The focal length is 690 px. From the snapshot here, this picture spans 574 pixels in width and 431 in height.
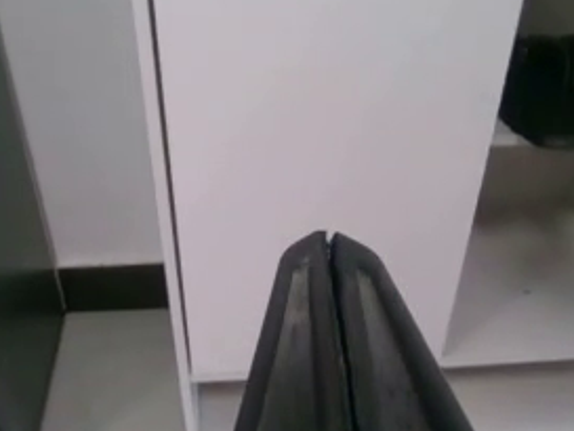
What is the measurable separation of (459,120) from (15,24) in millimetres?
439

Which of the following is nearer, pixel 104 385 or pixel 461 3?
pixel 461 3

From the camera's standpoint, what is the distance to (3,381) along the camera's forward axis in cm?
62.2

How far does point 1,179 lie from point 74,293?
9.31 inches

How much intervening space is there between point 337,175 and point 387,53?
0.310 ft

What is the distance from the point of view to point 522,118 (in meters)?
0.592

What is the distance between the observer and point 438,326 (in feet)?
2.003

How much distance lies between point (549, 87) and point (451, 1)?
8.40 inches

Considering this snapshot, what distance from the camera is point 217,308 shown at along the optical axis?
57.2cm

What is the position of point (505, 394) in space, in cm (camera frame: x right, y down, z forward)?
(23.9, 19.6, 73.9)

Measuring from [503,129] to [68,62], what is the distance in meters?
0.425

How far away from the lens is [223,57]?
1.501 ft

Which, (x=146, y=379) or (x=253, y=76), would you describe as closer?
(x=253, y=76)

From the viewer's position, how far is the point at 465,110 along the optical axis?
49.6 cm

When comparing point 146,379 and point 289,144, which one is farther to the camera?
point 146,379

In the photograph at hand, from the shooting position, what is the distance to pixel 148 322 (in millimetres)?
861

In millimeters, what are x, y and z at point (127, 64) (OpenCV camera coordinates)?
(-162, -151, 713)

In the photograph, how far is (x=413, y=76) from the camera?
47.9 cm

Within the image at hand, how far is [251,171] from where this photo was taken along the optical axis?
0.505m

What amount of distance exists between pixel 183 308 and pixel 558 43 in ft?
1.374

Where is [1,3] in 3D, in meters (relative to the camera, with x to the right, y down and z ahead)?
(-0.271, -0.199, 0.669)
